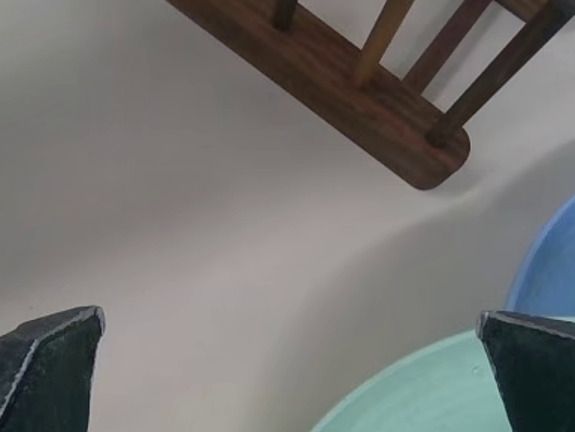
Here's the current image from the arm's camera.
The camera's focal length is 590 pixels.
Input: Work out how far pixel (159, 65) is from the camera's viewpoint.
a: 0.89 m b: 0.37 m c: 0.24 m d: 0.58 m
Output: c
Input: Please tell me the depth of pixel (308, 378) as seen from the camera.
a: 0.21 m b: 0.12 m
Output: a
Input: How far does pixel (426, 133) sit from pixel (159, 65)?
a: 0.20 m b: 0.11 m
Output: b
